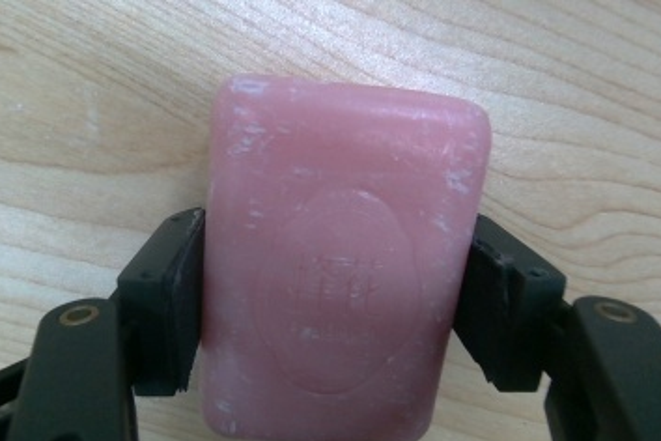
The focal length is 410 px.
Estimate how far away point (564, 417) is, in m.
0.07
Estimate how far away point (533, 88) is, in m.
0.10
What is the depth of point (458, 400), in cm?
11.7
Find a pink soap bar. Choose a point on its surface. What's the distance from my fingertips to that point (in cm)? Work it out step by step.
Where the fingertips would meet: pixel (331, 255), depth ≈ 11.2 cm
Pink soap bar: pixel (344, 260), depth ≈ 7.1 cm
Ahead = object depth − fingertip depth = 7.1 − 11.2 = -4.1 cm
Right of the fingertips ≈ -0.1 cm
Down from the fingertips ≈ -0.2 cm
Total distance = √(ahead² + right² + down²) = √((-4.1)² + (-0.1)² + (-0.2)²) = 4.1 cm
